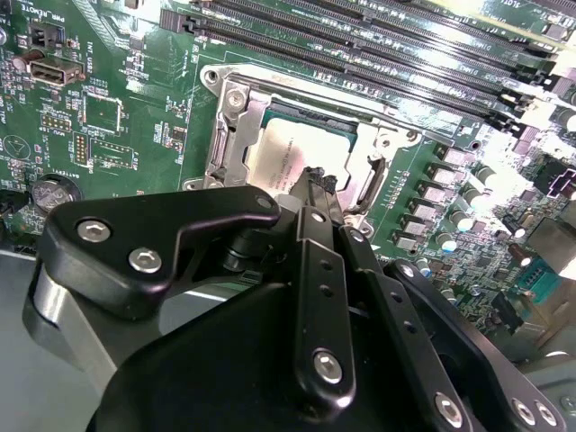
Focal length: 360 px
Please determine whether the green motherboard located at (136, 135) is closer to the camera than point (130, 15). No.
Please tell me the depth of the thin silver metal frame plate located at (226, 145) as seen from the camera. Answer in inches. ~6.4 in.
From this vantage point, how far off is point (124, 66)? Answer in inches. ~5.9 in.
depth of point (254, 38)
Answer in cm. ~14.2 cm.
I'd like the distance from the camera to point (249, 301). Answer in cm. ~8.0 cm.
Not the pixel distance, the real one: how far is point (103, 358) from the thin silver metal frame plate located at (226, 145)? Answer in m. ~0.115 m.
